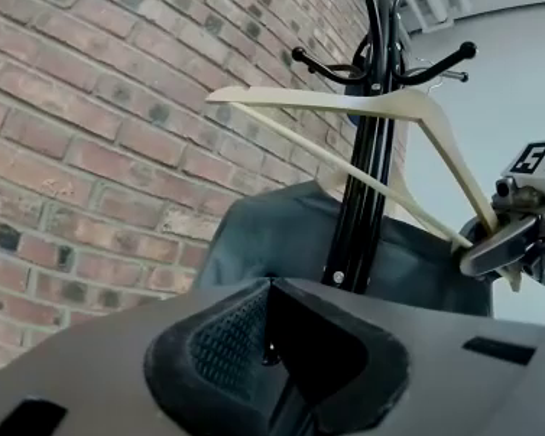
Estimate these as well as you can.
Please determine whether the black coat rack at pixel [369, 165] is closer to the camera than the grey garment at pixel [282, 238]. yes
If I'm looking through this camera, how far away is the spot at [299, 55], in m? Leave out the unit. 0.253
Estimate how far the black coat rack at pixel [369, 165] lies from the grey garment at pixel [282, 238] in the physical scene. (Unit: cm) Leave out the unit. 17.7
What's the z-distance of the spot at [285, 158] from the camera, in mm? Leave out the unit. 541
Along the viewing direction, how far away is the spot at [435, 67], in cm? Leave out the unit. 18.8
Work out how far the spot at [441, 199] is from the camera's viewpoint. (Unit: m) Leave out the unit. 0.962
